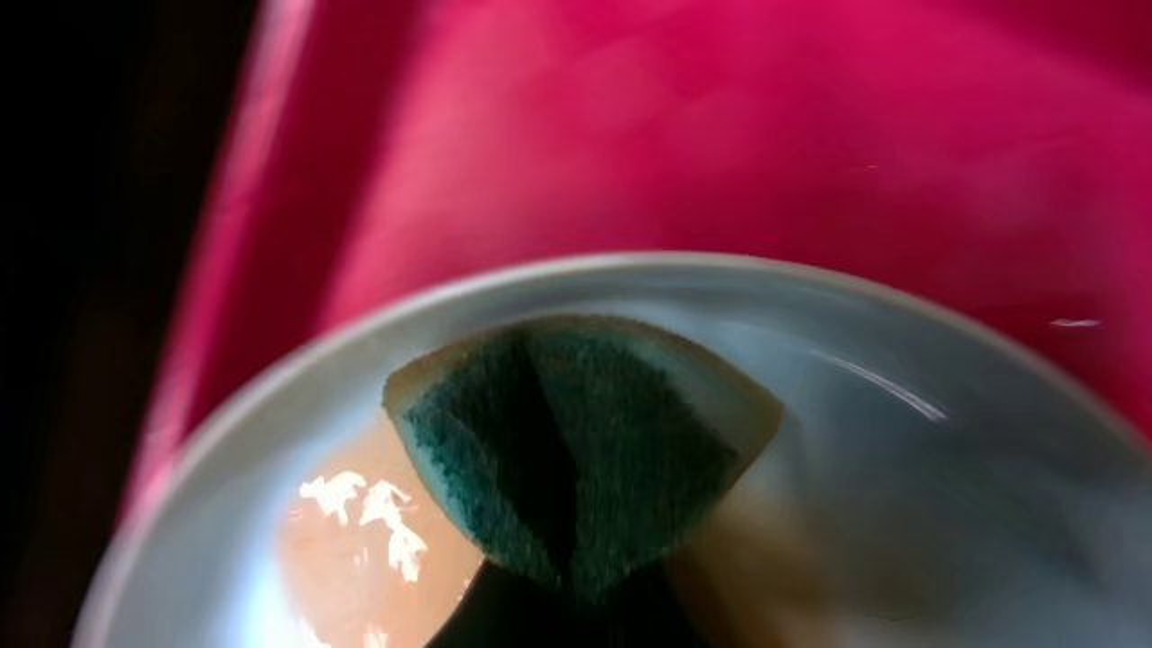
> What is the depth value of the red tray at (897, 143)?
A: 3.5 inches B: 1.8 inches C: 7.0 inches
A: 3.5 inches
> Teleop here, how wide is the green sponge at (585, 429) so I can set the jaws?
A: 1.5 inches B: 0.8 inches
A: 1.5 inches
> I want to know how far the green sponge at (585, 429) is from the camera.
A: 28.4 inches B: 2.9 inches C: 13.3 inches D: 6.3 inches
B: 2.9 inches
